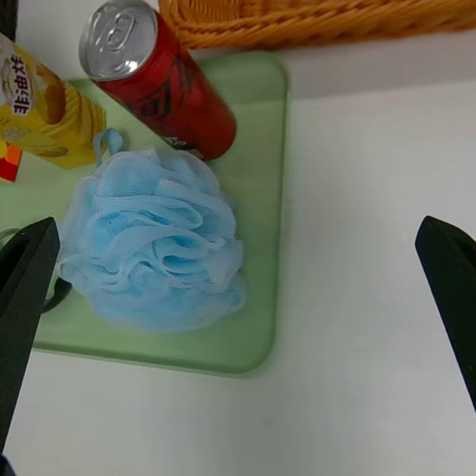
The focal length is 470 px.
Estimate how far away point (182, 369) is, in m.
0.379
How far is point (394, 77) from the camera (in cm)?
36.0
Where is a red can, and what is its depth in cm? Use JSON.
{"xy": [136, 61], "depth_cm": 26.5}
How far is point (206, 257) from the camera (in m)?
0.311
